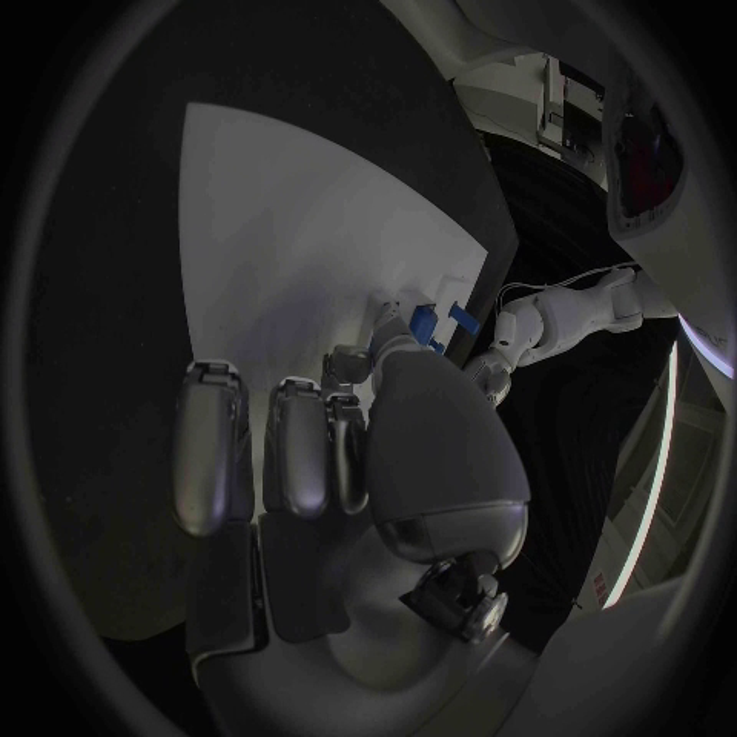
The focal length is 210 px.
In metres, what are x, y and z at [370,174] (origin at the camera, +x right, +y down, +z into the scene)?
(0.004, -0.087, 0.096)

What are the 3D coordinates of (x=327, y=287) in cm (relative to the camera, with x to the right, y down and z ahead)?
(-2.1, -3.8, 11.8)

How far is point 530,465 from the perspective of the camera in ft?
2.187

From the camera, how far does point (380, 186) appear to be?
0.343ft

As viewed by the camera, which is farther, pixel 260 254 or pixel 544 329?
pixel 544 329

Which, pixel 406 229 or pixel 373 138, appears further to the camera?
pixel 406 229

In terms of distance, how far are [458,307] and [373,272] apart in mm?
170

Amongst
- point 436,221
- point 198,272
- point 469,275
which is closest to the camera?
point 198,272

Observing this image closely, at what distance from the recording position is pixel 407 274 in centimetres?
16.7

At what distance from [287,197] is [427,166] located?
0.109 metres

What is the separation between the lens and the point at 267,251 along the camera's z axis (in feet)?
0.269

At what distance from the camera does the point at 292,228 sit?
85 mm

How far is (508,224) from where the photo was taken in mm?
338

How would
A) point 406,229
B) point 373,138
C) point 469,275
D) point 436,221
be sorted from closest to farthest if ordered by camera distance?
point 373,138
point 406,229
point 436,221
point 469,275

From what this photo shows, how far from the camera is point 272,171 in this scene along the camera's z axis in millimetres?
65

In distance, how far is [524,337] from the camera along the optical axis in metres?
0.340

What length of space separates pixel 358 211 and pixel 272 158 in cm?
5.4

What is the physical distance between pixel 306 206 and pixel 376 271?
6.7cm

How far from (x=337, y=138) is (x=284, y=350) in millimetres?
97

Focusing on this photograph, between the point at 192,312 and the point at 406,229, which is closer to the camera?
the point at 192,312

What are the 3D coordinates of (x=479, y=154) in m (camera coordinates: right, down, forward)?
(0.124, -0.182, 0.153)

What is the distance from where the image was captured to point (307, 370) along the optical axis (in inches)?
5.62

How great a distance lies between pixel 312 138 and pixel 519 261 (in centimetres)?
133.3
